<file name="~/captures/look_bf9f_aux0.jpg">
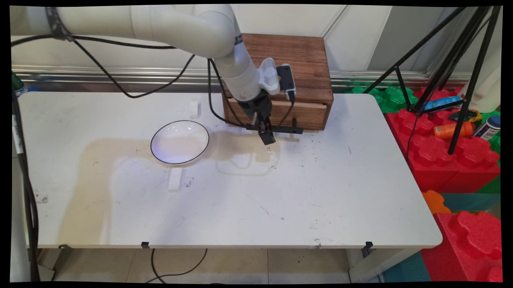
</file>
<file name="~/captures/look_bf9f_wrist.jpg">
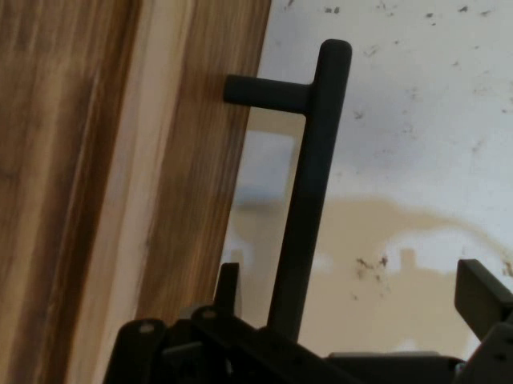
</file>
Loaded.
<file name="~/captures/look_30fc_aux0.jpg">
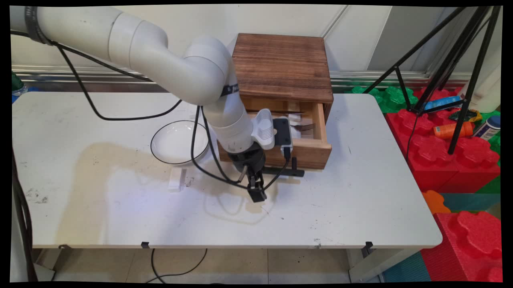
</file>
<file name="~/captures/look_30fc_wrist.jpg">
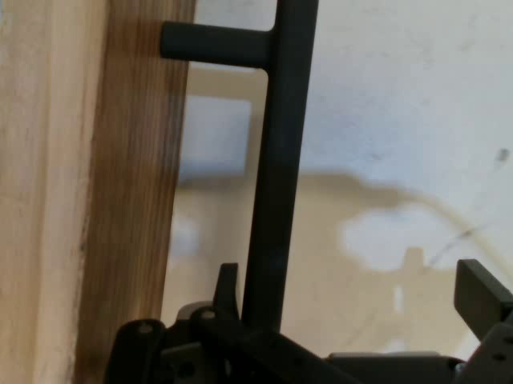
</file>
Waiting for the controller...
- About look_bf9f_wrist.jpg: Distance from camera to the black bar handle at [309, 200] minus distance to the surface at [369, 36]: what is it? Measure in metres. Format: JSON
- {"value_m": -0.069}
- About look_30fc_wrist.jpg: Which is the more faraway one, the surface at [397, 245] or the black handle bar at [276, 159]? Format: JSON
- {"value": "surface at [397, 245]"}
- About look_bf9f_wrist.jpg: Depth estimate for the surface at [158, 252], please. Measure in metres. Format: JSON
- {"value_m": 0.192}
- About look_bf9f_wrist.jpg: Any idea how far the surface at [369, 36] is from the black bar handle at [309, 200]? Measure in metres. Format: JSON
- {"value_m": 0.125}
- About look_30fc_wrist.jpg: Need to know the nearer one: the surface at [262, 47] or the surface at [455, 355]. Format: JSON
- {"value": "surface at [262, 47]"}
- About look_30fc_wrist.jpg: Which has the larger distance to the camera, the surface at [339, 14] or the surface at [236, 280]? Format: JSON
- {"value": "surface at [339, 14]"}
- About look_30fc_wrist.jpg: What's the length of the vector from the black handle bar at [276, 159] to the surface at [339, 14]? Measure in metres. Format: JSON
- {"value_m": 0.121}
